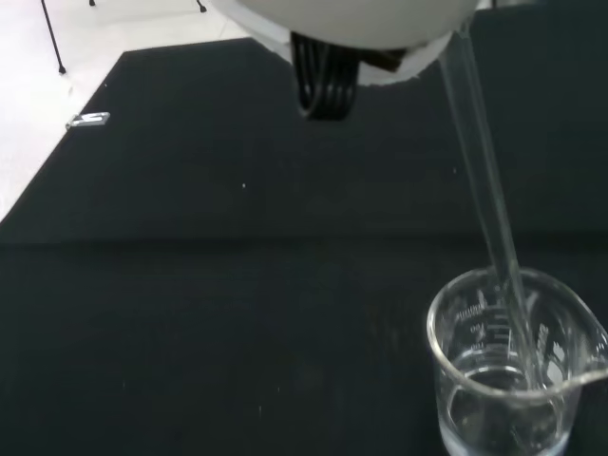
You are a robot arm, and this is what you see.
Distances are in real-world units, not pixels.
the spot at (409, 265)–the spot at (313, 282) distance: 70 mm.
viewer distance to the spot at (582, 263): 384 mm.
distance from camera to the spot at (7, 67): 2567 mm.
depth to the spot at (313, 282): 414 mm.
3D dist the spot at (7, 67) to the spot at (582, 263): 2744 mm.
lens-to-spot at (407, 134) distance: 515 mm.
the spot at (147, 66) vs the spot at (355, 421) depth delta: 365 mm.
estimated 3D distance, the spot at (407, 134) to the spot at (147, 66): 353 mm.
